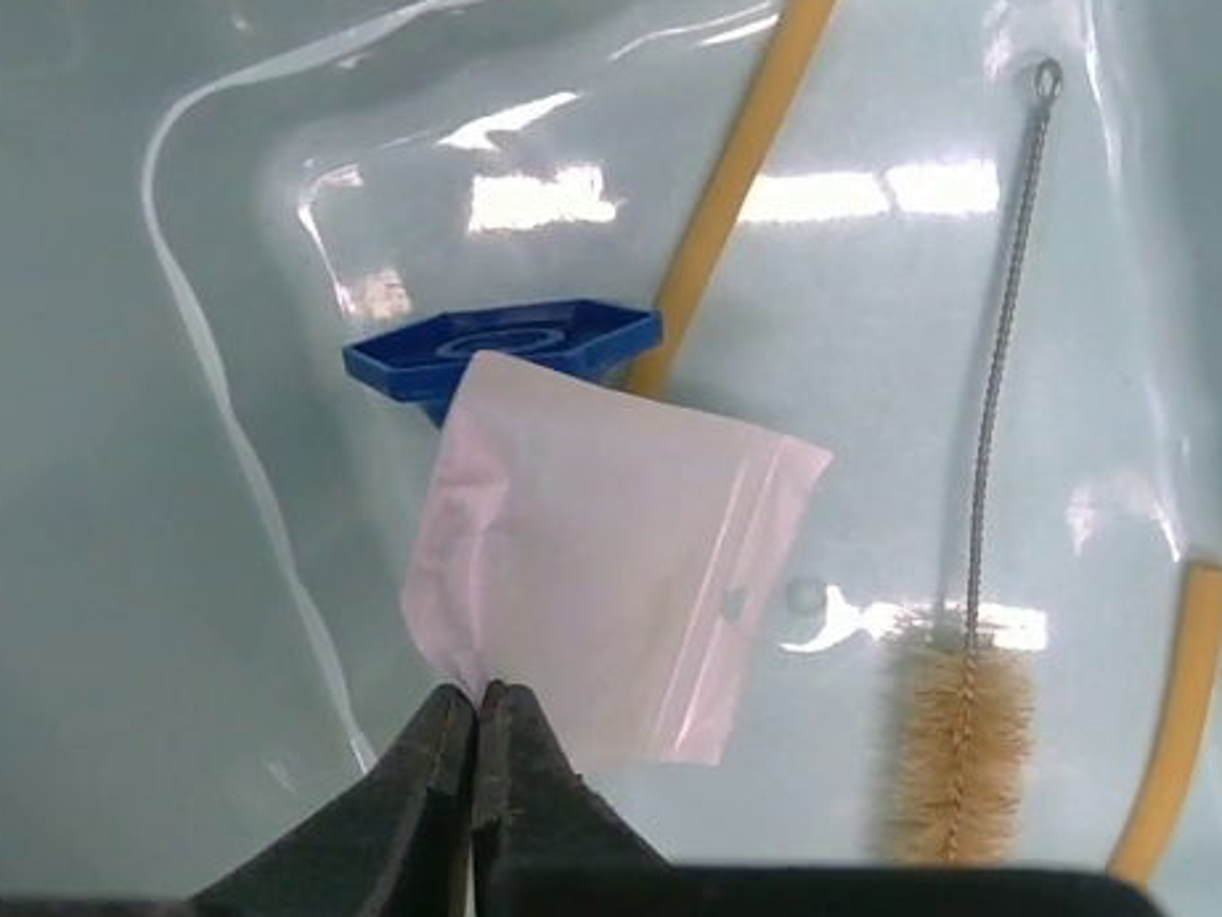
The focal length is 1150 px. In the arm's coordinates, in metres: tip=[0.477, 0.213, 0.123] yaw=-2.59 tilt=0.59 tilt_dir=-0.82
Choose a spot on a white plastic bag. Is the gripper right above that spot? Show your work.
White plastic bag: pixel (613, 507)
Going straight down, the gripper lands at: (553, 520)
Error right in the picture ≈ 0.016 m
Error up in the picture ≈ 0.022 m
Picture right, in the arm's axes = (cos(yaw), sin(yaw)) = (cos(-2.59), sin(-2.59)) = (-0.852, -0.524)
Picture up, in the arm's axes = (-sin(yaw), cos(yaw)) = (0.524, -0.852)
Move = error right · picture right + error up · picture up = 0.016 · (-0.852, -0.524) + 0.022 · (0.524, -0.852) = (-0.002, -0.027) m
Goal = tip + move = (0.477, 0.213) + (-0.002, -0.027) = (0.475, 0.186) m
Length of the move = √((-0.002)² + (-0.027)²) = 0.027 m
Lined up (within 0.02 m)? 0.027 ≥ 0.02, so no
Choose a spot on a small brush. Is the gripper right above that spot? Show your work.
Small brush: pixel (966, 687)
Going straight down, the gripper lands at: (553, 520)
Error right in the picture ≈ 0.088 m
Error up in the picture ≈ -0.034 m
Picture right, in the arm's axes = (cos(yaw), sin(yaw)) = (cos(-2.59), sin(-2.59)) = (-0.852, -0.524)
Picture up, in the arm's axes = (-sin(yaw), cos(yaw)) = (0.524, -0.852)
Move = error right · picture right + error up · picture up = 0.088 · (-0.852, -0.524) + (-0.034) · (0.524, -0.852) = (-0.093, -0.017) m
Goal = tip + move = (0.477, 0.213) + (-0.093, -0.017) = (0.384, 0.196) m
Length of the move = √((-0.093)² + (-0.017)²) = 0.095 m
Lined up (within 0.02 m)? 0.095 ≥ 0.02, so no
